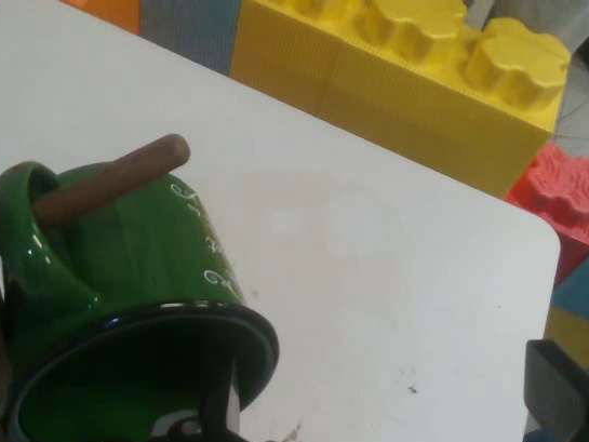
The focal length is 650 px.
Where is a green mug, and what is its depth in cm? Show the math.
Pixel: (120, 297)
Endpoints: (4, 314), (242, 298)
Size in pixels = sqrt((242 - 4)^2 + (314 - 298)^2) = 239 px
Actual size ≈ 7.4 cm
Depth = focal length * actual size / size in pixels = 650 * 7.4 / 239 = 20.1 cm
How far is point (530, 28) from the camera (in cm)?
90.6
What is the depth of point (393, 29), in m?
0.86
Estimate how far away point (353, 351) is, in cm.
50.0
